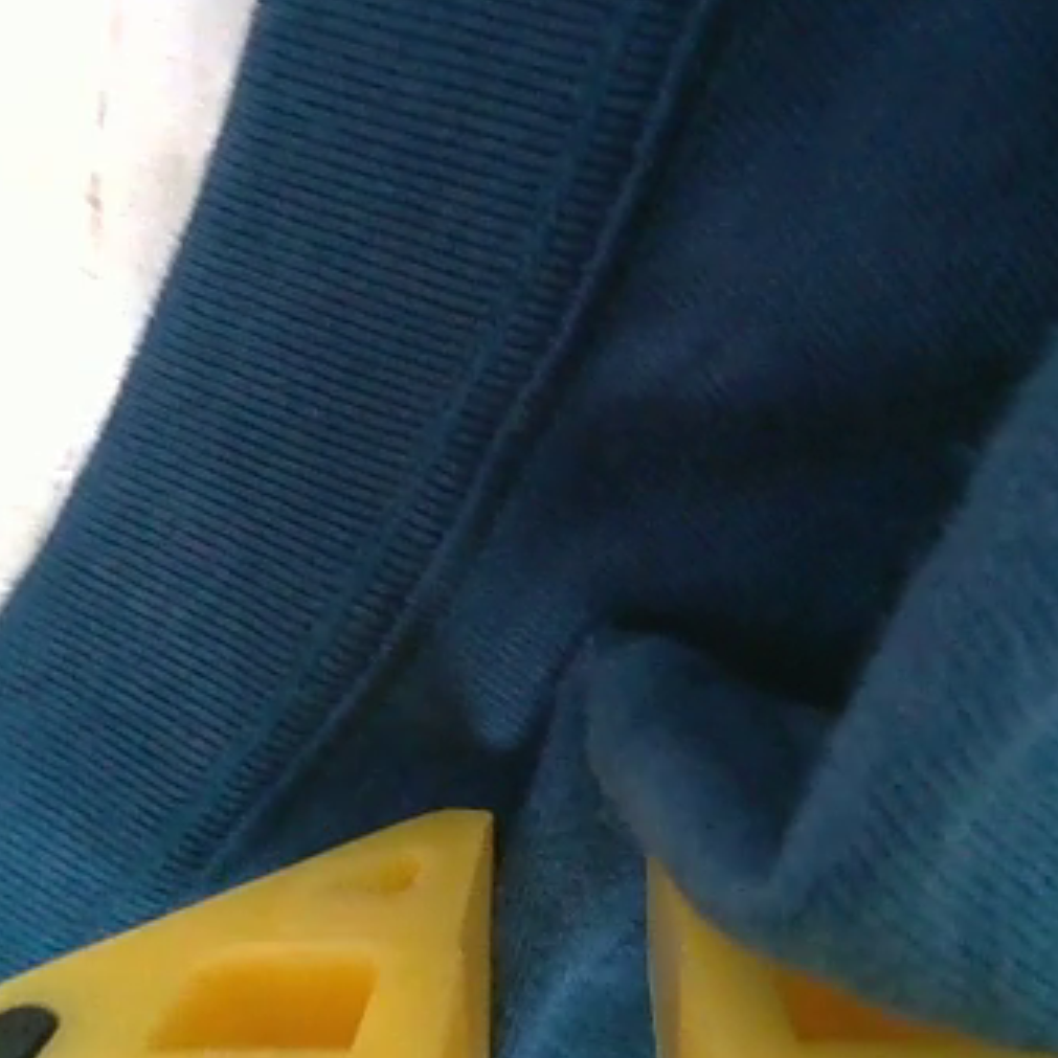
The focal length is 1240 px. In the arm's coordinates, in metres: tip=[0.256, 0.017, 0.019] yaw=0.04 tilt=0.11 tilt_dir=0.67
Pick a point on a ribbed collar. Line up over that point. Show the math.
Ribbed collar: pixel (394, 343)
Going straight down, the gripper lands at: (573, 875)
Offset right in the image ≈ -0.010 m
Offset up in the image ≈ 0.042 m
Image right, in the arm's axes = (cos(yaw), sin(yaw)) = (cos(0.04), sin(0.04)) = (0.999, 0.040)
Image up, in the arm's axes = (-sin(yaw), cos(yaw)) = (-0.040, 0.999)
Move = offset right × image right + offset up × image up = -0.010 × (0.999, 0.040) + 0.042 × (-0.040, 0.999) = (-0.012, 0.042) m
Goal = tip + move = (0.256, 0.017) + (-0.012, 0.042) = (0.244, 0.059) m
Length of the move = √((-0.012)² + 0.042²) = 0.044 m
Lined up before moving (within 0.02 m)? 0.044 ≥ 0.02, so no
